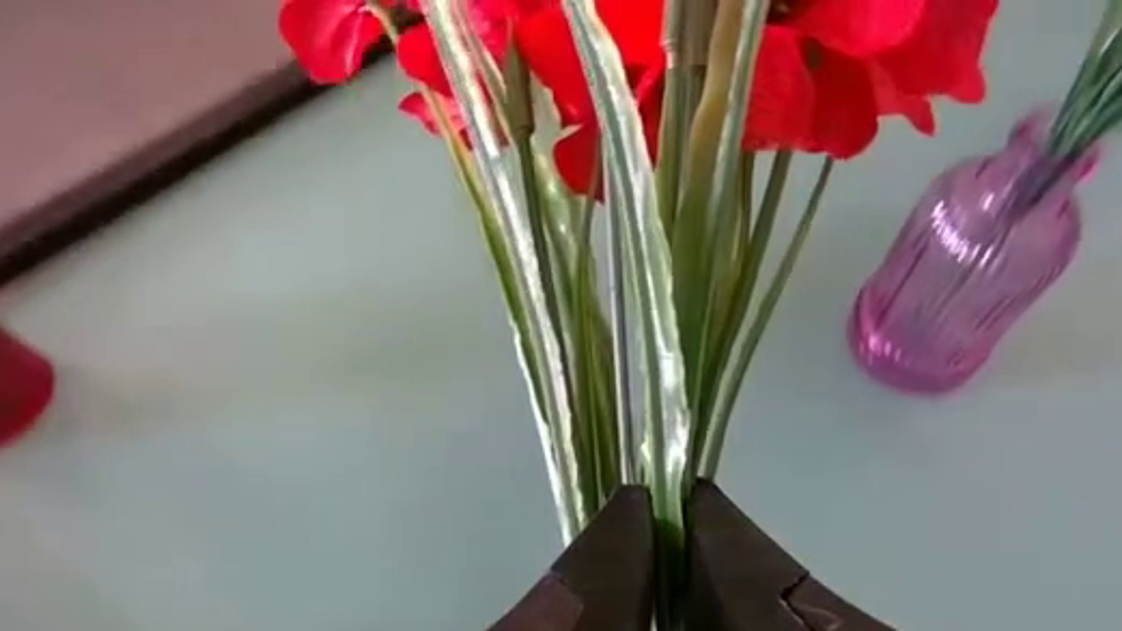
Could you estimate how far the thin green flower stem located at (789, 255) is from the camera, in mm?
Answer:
358 millimetres
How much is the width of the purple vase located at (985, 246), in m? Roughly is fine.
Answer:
0.06 metres
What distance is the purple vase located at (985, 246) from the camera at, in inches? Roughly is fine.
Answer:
10 inches
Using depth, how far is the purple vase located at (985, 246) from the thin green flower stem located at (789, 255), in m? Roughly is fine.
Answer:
0.11 metres
